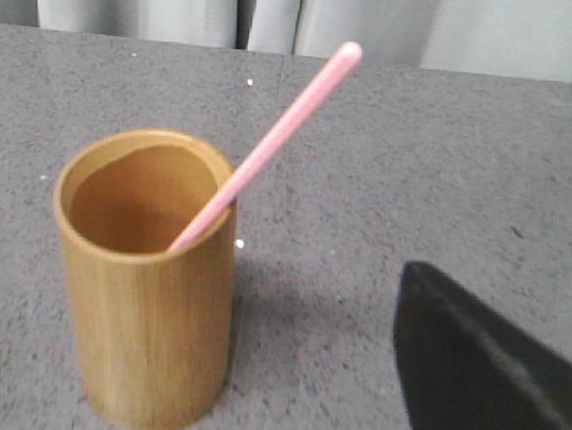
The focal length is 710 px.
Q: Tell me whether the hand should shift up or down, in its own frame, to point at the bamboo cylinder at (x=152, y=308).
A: down
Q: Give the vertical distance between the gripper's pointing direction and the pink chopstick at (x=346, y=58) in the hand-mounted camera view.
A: 0.3 inches up
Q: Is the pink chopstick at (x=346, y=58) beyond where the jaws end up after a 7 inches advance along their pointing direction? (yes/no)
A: no
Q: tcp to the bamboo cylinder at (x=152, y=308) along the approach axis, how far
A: 5.8 inches
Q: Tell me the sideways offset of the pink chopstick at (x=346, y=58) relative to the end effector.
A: 1.9 inches to the right
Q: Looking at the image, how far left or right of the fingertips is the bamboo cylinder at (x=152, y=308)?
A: 0.8 inches to the left
